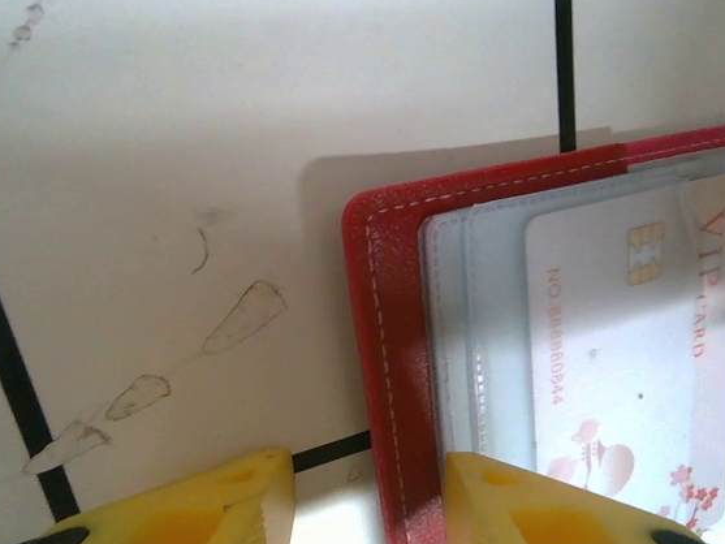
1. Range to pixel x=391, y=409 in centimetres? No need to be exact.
In camera coordinates, pixel x=391, y=409 has a depth of 9cm.
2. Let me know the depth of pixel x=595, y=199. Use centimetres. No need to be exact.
From where the picture was taken, pixel x=595, y=199 is about 9cm away.
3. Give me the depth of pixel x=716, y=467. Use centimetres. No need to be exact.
The estimated depth of pixel x=716, y=467 from the camera is 12cm.
